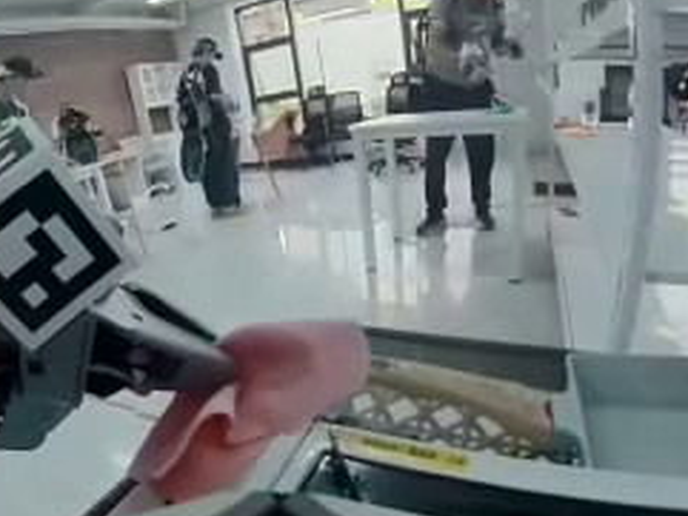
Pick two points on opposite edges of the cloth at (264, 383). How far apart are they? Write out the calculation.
Physical size ≈ 16.2 cm
Opposite edges: (140, 479), (344, 323)
Size in the image = √((344 - 140)² + (479 - 323)²) = 257 px
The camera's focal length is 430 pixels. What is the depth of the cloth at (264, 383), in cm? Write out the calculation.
Distance = focal length × physical size / size in the image = 430 × 16.2 / 257 = 27.1 cm
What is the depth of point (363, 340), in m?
0.287
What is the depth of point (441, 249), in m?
2.400
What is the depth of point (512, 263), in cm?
200.1
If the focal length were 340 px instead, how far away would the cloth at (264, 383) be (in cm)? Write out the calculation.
Distance = focal length × physical size / size in the image = 340 × 16.2 / 257 = 21.4 cm
